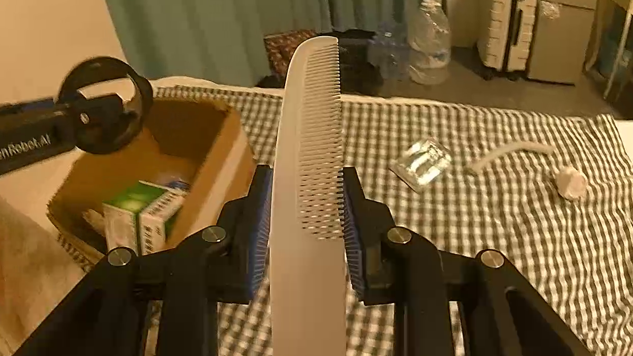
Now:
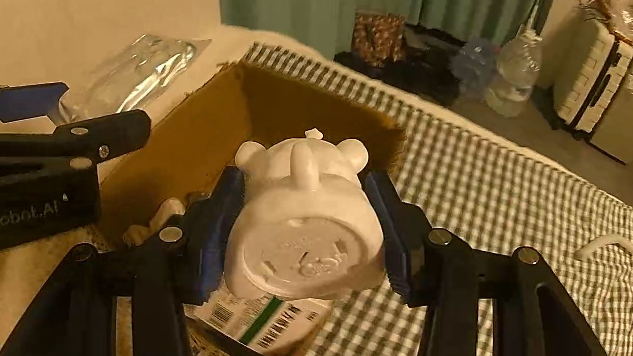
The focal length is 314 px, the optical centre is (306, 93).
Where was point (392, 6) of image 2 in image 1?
[303, 23]
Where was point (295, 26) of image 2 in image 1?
[205, 67]
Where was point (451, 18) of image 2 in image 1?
[361, 15]
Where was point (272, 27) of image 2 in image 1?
[180, 72]
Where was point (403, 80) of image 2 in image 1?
hidden
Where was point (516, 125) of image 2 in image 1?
[447, 89]
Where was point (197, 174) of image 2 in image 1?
[122, 184]
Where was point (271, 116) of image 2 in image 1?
[161, 132]
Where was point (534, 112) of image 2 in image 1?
[462, 71]
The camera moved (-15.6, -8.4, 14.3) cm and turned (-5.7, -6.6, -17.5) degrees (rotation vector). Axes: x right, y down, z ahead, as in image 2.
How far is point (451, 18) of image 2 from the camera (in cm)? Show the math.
Same point in image 1: (361, 15)
Lens distortion: too large to triangulate
Estimated depth ≈ 192.6 cm
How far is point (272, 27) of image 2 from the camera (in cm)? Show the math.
Same point in image 1: (180, 72)
Lens distortion: too large to triangulate
Estimated depth ≈ 94.9 cm
